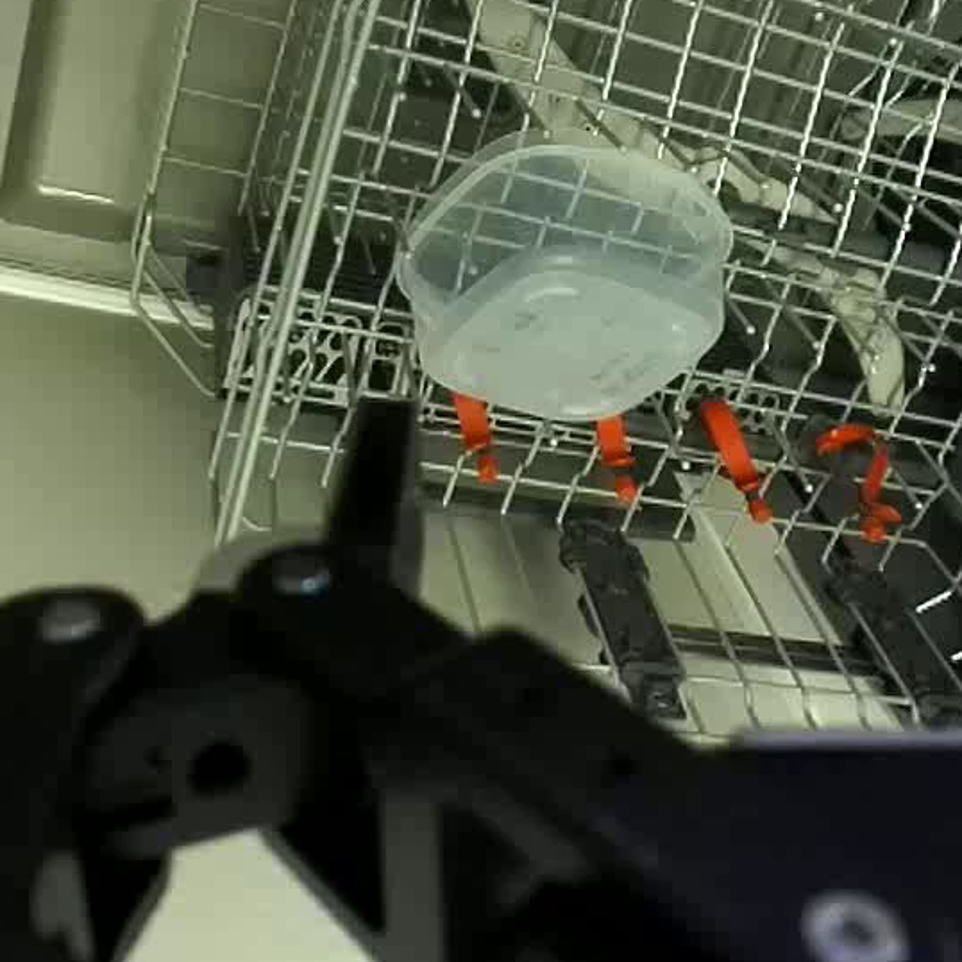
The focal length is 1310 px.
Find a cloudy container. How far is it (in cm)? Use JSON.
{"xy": [562, 278], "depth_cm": 62.5}
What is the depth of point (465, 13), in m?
0.719
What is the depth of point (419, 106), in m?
0.774
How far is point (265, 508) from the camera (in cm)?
78.3
